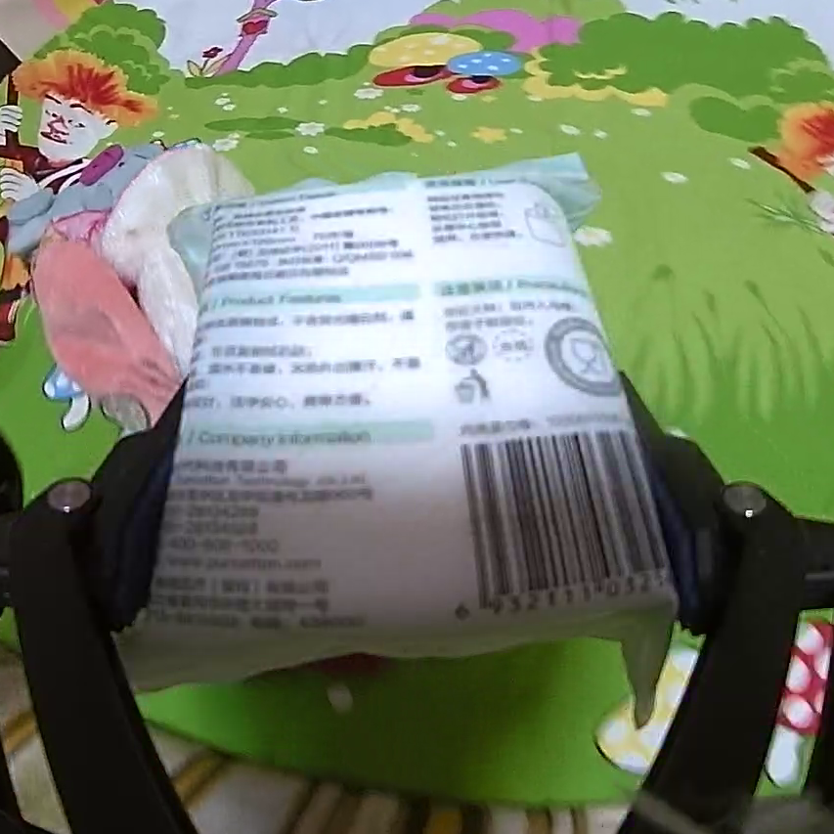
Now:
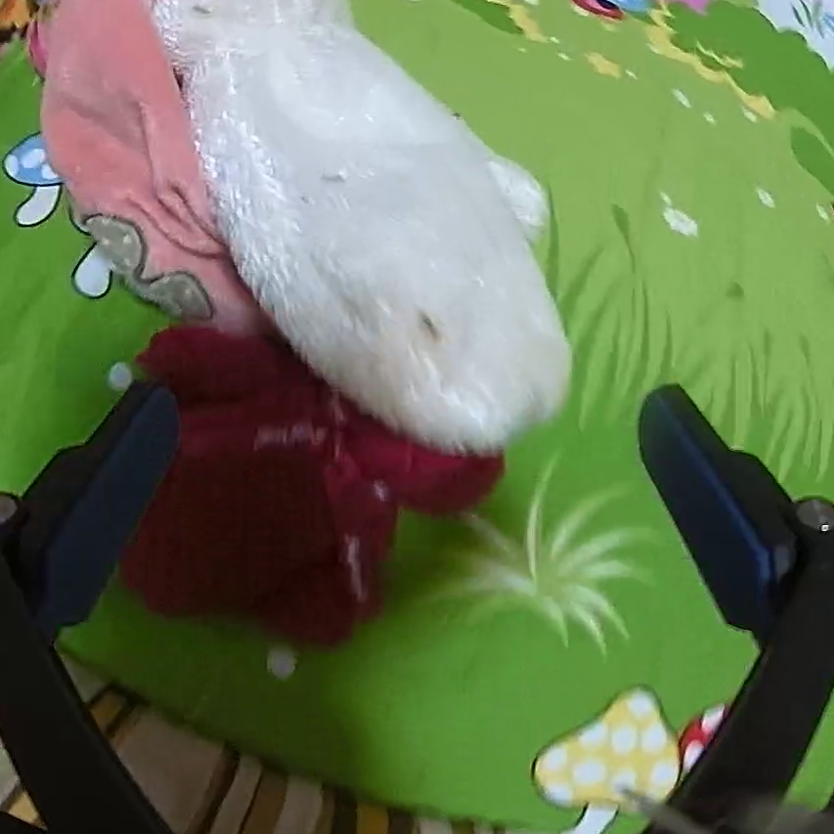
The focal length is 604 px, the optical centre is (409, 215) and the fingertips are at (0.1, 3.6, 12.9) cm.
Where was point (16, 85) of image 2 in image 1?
[35, 328]
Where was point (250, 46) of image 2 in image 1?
[174, 247]
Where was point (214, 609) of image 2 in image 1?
[270, 666]
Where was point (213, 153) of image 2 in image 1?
[167, 332]
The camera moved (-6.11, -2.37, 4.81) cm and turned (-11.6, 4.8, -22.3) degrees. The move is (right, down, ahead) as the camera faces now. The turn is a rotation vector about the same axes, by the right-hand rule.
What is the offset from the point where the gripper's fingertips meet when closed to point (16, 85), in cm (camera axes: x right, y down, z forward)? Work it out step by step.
Match in image 1: (35, 328)
Lens distortion: too large to triangulate
Depth ≈ 24.4 cm
Right of the camera ≈ -19.2 cm
Down from the camera ≈ -6.3 cm
Offset = (right, down, depth) - fingertips = (-19.2, -6.3, 24.4) - (0.1, 3.6, 12.9) = (-19.3, -9.9, 11.5) cm
Would the fingertips close on that exact spot? no
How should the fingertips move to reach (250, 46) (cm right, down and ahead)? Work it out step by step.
Match in image 1: (174, 247)
Lens distortion: too large to triangulate
Depth ≈ 19.9 cm
Right of the camera ≈ -5.5 cm
Down from the camera ≈ -5.9 cm
Offset = (right, down, depth) - fingertips = (-5.5, -5.9, 19.9) - (0.1, 3.6, 12.9) = (-5.6, -9.5, 7.0) cm
Would the fingertips close on that exact spot? no
